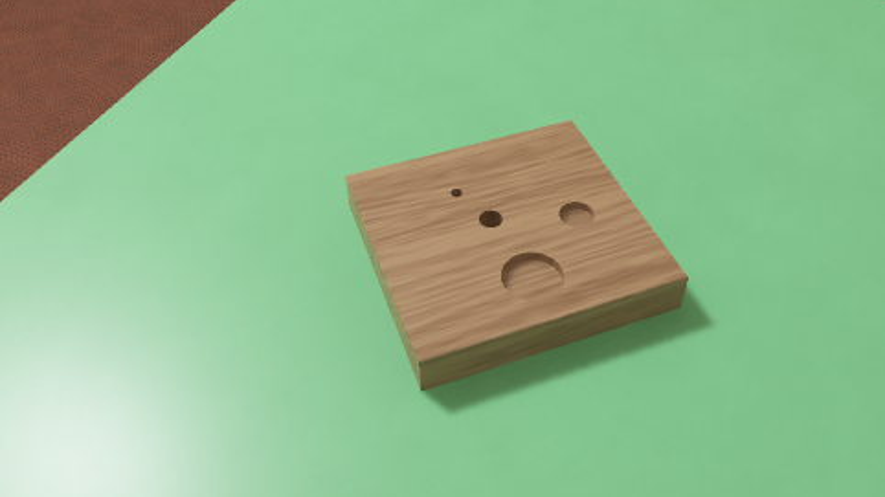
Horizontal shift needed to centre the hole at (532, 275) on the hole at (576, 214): 0.04 metres
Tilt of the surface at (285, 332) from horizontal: 0 deg
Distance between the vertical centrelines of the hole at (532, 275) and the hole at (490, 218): 0.04 metres
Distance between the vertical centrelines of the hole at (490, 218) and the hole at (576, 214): 0.04 metres
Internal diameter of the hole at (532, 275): 0.03 metres
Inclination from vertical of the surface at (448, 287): 90 deg
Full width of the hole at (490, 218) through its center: 0.01 metres
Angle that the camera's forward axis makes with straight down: 42 deg
